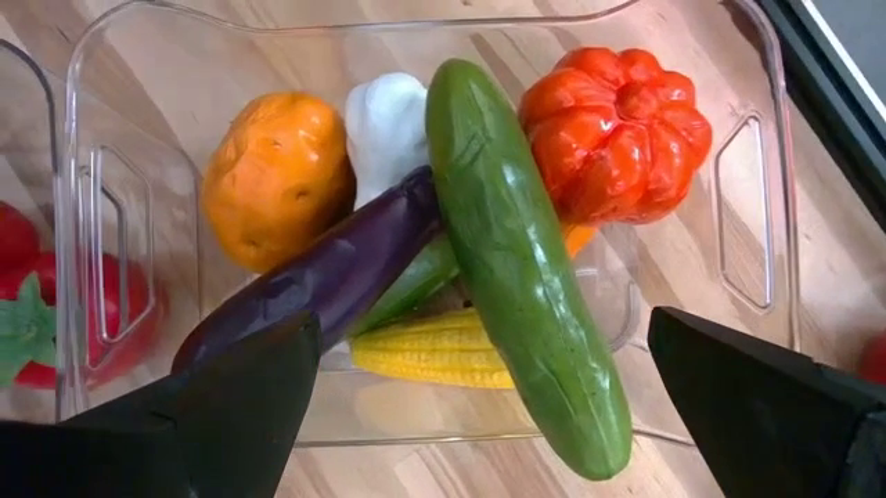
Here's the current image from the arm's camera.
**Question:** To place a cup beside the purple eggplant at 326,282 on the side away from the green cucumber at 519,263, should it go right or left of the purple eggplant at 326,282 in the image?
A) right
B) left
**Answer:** B

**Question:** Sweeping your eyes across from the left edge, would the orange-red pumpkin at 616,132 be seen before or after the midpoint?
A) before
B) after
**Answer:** B

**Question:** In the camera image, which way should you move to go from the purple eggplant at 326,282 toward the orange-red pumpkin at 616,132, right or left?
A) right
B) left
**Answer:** A

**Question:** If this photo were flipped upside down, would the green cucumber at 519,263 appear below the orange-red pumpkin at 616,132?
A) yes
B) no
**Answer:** B

